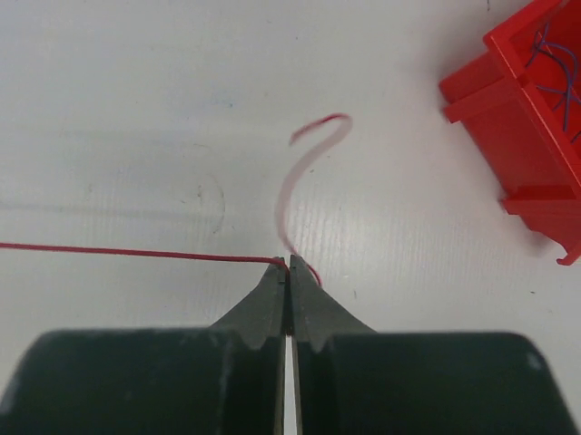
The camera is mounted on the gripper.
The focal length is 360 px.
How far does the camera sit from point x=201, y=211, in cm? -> 26.0 cm
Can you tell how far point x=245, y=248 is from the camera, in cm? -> 26.4 cm
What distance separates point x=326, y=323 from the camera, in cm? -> 8.0 cm
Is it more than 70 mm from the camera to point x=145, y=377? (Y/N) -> N
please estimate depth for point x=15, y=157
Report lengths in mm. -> 243 mm
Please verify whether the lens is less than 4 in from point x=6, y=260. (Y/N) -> N
